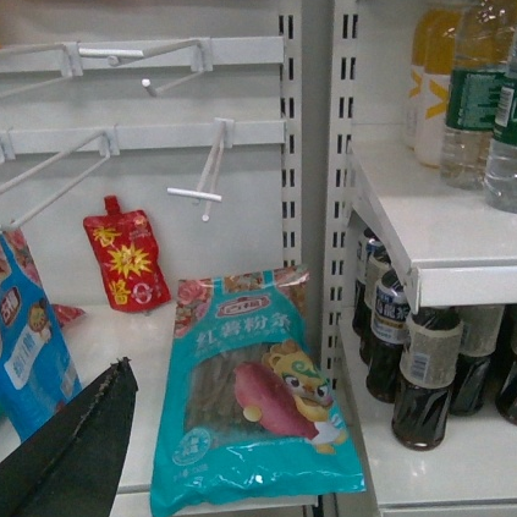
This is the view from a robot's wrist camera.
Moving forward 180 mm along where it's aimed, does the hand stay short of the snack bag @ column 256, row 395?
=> Yes.
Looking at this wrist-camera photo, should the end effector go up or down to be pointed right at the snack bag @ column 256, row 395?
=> Down.
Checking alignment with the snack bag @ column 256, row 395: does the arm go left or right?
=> Left.
